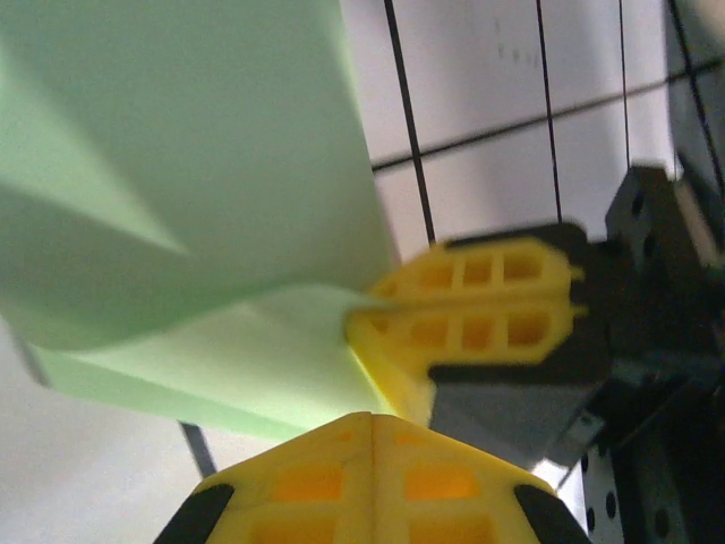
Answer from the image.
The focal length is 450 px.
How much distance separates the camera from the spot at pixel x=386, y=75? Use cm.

14.5

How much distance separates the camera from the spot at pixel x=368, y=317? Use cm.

12.9

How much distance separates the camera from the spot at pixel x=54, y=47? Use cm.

8.7

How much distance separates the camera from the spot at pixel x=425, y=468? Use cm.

7.1

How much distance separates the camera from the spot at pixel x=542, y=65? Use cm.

20.8

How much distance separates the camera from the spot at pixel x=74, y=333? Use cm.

9.3

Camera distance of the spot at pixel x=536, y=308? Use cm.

10.8

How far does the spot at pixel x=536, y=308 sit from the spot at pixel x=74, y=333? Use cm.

10.4

